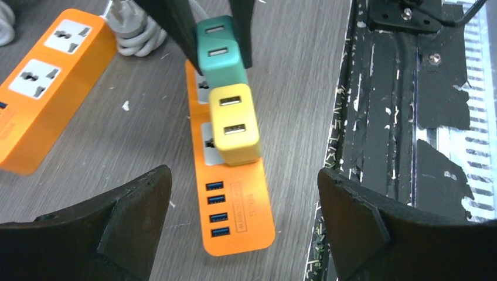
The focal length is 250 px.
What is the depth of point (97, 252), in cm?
7.6
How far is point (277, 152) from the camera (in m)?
0.219
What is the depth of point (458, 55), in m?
0.242
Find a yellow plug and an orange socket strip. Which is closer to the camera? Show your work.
Yellow plug: pixel (233, 119), depth ≈ 14.5 cm
Orange socket strip: pixel (46, 89), depth ≈ 21.5 cm
Depths: 14.5 < 21.5
Answer: yellow plug
